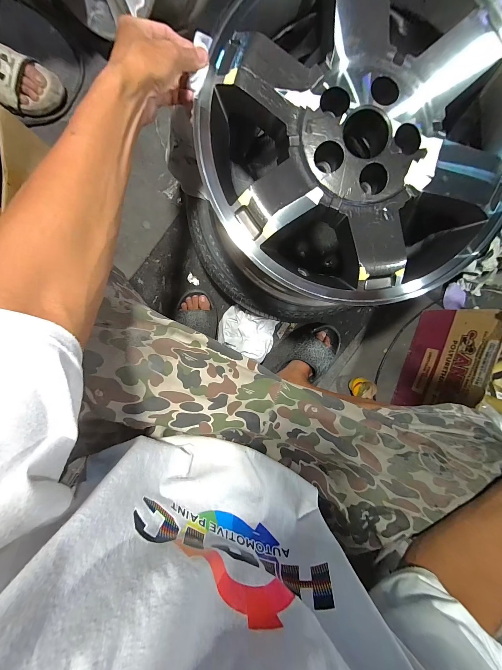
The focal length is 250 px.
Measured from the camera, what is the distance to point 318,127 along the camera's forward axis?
33.9 cm

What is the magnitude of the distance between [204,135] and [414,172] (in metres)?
0.298

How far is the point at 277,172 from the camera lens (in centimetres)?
33.4

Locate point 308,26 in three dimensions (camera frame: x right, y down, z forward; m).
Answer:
(0.084, -0.450, 0.361)

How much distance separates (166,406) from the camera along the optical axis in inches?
13.83

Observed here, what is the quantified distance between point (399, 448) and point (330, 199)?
353mm

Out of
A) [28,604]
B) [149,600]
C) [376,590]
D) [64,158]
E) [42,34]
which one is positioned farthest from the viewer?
[42,34]

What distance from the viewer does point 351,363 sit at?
0.731 metres

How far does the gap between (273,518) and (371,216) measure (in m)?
0.434

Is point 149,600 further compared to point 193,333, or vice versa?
point 193,333

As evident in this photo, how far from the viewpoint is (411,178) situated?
352 millimetres

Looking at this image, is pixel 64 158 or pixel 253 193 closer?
pixel 64 158

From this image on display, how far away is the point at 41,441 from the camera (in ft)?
0.497

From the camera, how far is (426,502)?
12.44 inches

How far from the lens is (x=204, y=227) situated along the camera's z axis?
0.534 metres

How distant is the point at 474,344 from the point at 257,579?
62.4 cm

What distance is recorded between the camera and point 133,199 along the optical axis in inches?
25.45

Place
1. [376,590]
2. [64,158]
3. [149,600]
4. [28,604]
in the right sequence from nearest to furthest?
[28,604] → [149,600] → [64,158] → [376,590]

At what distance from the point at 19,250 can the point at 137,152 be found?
0.620 meters

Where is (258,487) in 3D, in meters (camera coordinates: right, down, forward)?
(0.010, 0.211, 0.343)

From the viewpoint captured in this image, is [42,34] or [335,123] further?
[42,34]

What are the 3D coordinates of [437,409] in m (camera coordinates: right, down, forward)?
(0.303, 0.121, 0.401)

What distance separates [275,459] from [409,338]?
1.909 feet
